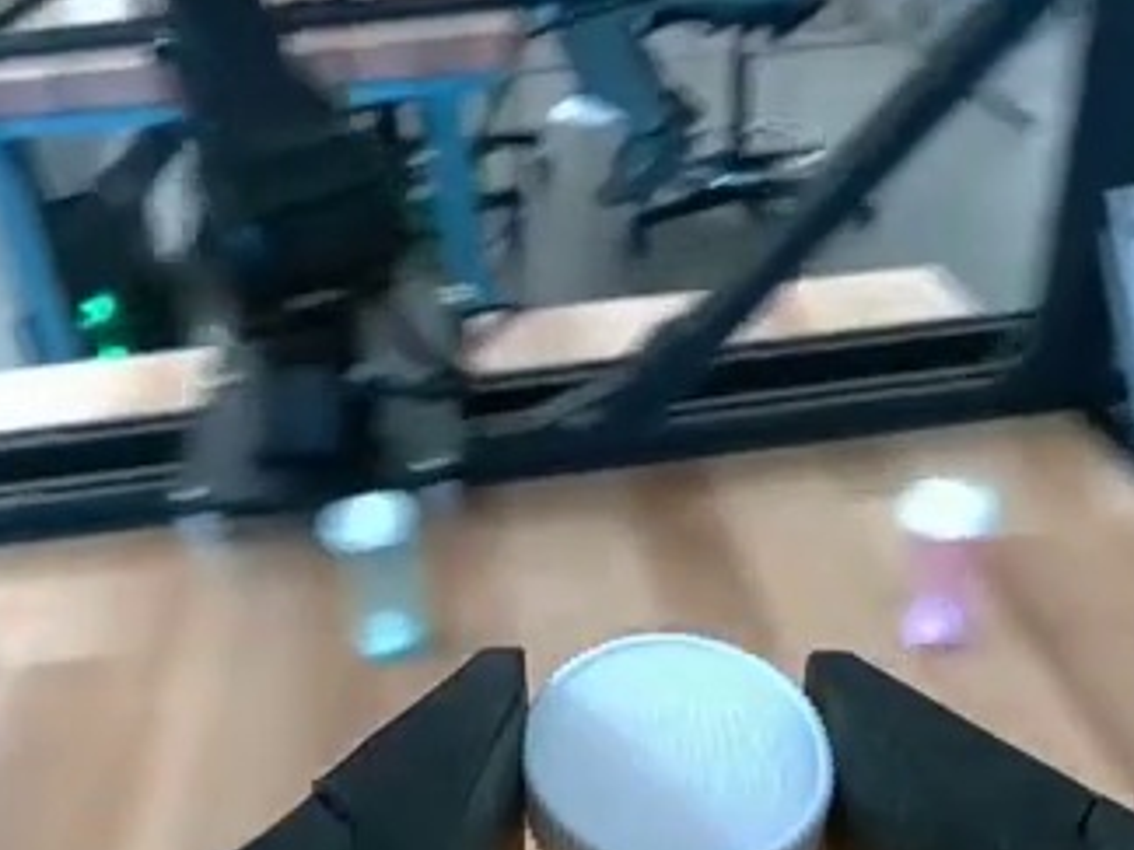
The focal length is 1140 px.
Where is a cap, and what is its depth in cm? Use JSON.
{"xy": [369, 522], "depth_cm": 40.9}
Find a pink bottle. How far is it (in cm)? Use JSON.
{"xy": [943, 512], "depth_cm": 39.3}
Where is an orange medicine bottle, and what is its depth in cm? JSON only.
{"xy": [680, 746], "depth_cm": 9.7}
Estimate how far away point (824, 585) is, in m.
0.455
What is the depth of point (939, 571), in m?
0.402
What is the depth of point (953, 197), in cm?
285.7
